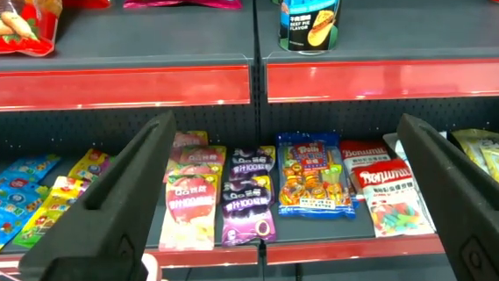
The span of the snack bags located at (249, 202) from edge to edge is 4.6 inches.
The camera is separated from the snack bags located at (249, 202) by 24.7 inches.
